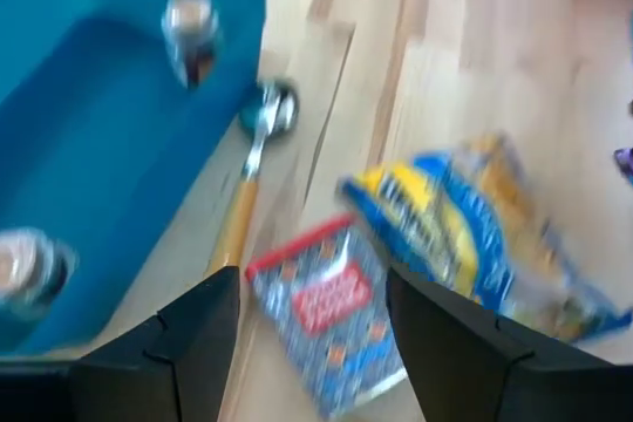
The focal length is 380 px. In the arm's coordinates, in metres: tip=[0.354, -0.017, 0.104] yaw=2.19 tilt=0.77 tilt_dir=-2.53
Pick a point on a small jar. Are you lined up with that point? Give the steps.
Small jar: at (24, 263)
Spot straight below the gripper: (301, 322)
Gap right in the picture ≈ -0.129 m
Gap up in the picture ≈ 0.023 m
Picture right, in the arm's axes = (cos(yaw), sin(yaw)) = (cos(2.19), sin(2.19)) = (-0.580, 0.814)
Picture up, in the arm's axes = (-sin(yaw), cos(yaw)) = (-0.814, -0.580)
Move = gap right × picture right + gap up × picture up = -0.129 × (-0.580, 0.814) + 0.023 × (-0.814, -0.580) = (0.056, -0.118) m
New position = tip + move = (0.354, -0.017) + (0.056, -0.118) = (0.410, -0.135) m
Distance to move = √(0.056² + (-0.118)²) = 0.131 m
Lined up (within 0.02 m)? 0.131 ≥ 0.02, so no
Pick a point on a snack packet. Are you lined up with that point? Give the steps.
Snack packet: at (318, 280)
Spot straight below the gripper: (301, 322)
Gap right in the picture ≈ 0.009 m
Gap up in the picture ≈ 0.019 m
Picture right, in the arm's axes = (cos(yaw), sin(yaw)) = (cos(2.19), sin(2.19)) = (-0.580, 0.814)
Picture up, in the arm's axes = (-sin(yaw), cos(yaw)) = (-0.814, -0.580)
Move = gap right × picture right + gap up × picture up = 0.009 × (-0.580, 0.814) + 0.019 × (-0.814, -0.580) = (-0.021, -0.004) m
New position = tip + move = (0.354, -0.017) + (-0.021, -0.004) = (0.333, -0.021) m
Distance to move = √((-0.021)² + (-0.004)²) = 0.021 m
Lined up (within 0.02 m)? 0.021 ≥ 0.02, so no
